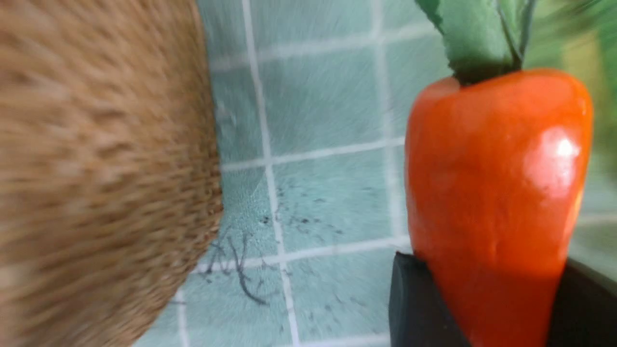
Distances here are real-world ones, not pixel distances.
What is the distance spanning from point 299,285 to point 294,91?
87mm

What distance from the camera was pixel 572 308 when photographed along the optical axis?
9.4cm

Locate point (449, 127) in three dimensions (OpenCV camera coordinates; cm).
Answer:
(2.8, -1.0, 8.7)

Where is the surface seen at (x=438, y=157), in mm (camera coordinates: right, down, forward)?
(26, -4, 90)

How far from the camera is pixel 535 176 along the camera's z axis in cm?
8.2

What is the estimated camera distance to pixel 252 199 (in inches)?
7.69

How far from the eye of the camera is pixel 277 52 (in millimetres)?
188

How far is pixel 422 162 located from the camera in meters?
0.09

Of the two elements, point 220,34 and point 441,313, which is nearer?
point 441,313

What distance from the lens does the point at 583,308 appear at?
0.301ft

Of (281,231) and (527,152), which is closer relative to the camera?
(527,152)

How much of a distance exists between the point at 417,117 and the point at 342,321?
130 millimetres

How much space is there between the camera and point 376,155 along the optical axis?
0.623 ft

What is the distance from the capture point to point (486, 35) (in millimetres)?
85

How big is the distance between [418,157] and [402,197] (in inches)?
3.88

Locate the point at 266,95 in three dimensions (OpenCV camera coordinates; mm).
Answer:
(-20, -36, 191)

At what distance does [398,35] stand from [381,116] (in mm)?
34

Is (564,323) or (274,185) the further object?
(274,185)

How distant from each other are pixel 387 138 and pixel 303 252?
6.3 centimetres

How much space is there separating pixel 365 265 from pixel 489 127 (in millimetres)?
123

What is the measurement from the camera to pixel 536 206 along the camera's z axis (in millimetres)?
84
